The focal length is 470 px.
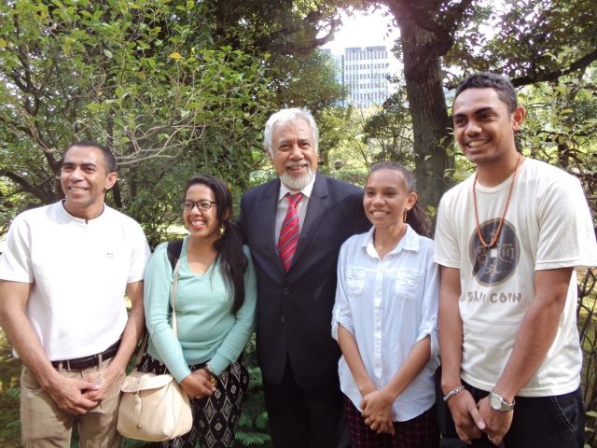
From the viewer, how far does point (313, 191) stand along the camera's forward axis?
2.58m

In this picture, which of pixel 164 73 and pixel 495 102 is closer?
pixel 495 102

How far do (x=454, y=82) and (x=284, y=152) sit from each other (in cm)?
420

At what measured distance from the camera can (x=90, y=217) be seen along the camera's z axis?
2365mm

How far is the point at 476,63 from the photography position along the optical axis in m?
5.52

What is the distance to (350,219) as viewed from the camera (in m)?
2.54

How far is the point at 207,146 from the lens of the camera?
14.1 feet

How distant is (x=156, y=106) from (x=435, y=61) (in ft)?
12.8

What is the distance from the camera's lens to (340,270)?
2.33 metres

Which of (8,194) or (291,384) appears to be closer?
(291,384)

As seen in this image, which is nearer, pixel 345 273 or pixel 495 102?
pixel 495 102

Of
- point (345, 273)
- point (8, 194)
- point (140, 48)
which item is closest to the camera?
point (345, 273)

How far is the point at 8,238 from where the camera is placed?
2.19 metres

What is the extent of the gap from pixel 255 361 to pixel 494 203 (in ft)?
8.25

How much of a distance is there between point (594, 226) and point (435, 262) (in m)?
1.12

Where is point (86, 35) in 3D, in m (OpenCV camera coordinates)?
(-1.34, -1.19, 2.96)

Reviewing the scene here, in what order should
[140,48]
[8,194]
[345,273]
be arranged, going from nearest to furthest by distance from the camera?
[345,273]
[140,48]
[8,194]

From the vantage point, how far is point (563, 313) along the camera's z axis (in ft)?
5.49

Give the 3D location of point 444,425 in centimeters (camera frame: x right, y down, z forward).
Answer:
(61, 84, 195)

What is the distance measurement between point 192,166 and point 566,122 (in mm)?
3012

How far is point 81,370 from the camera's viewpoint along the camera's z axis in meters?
2.25

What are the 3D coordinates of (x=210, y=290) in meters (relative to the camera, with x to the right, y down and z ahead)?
(-0.45, 0.34, 2.40)

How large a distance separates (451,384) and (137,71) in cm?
293
